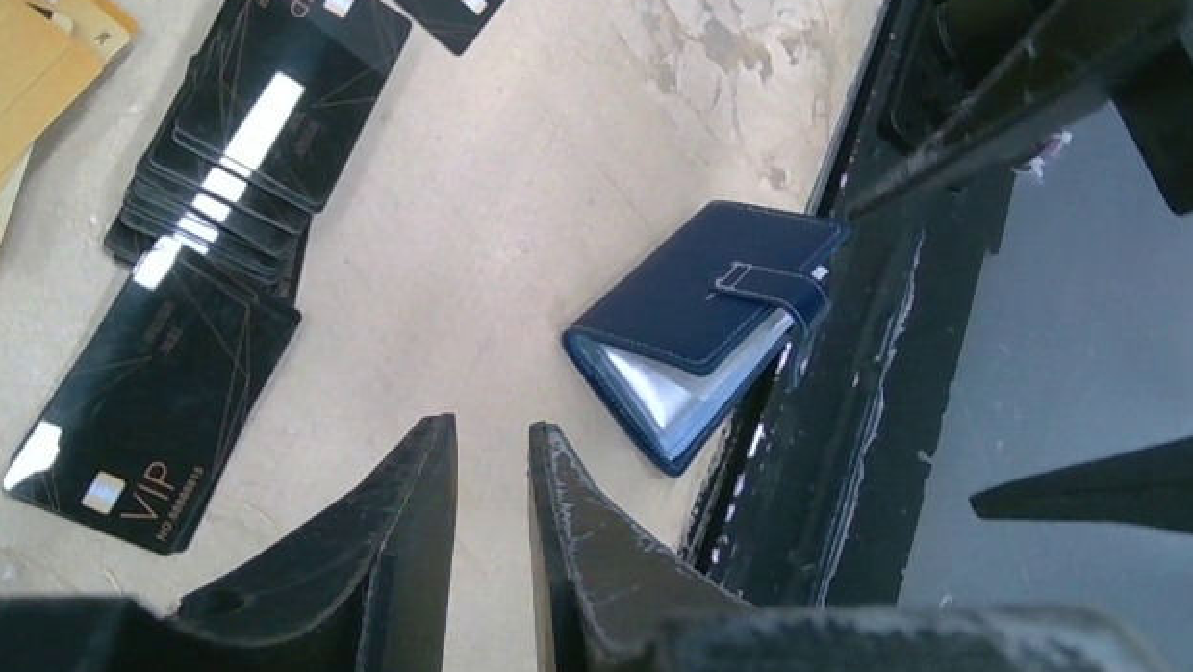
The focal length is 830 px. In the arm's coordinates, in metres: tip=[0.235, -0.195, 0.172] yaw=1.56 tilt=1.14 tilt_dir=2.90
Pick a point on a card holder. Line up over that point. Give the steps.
Card holder: at (672, 343)
Going straight down, the gripper lands at: (303, 471)
Gap right in the image: about 0.121 m
Gap up in the image: about 0.046 m
Image right, in the arm's axes = (cos(yaw), sin(yaw)) = (cos(1.56), sin(1.56)) = (0.011, 1.000)
Image up, in the arm's axes = (-sin(yaw), cos(yaw)) = (-1.000, 0.011)
Move = gap right * image right + gap up * image up = 0.121 * (0.011, 1.000) + 0.046 * (-1.000, 0.011) = (-0.045, 0.122) m
Target = tip + move = (0.235, -0.195) + (-0.045, 0.122) = (0.190, -0.073) m
Length of the move = sqrt((-0.045)^2 + 0.122^2) = 0.130 m
Lined up before moving (within 0.02 m)? 0.130 >= 0.02, so no
